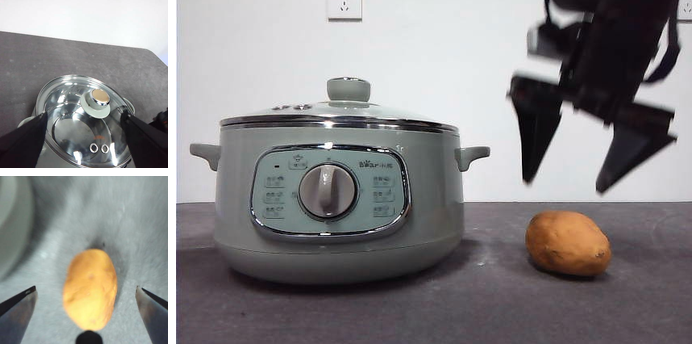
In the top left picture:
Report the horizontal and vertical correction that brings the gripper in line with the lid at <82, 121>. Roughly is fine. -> left: 0 in, then down: 7 in
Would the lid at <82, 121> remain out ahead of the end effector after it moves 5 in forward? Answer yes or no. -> yes
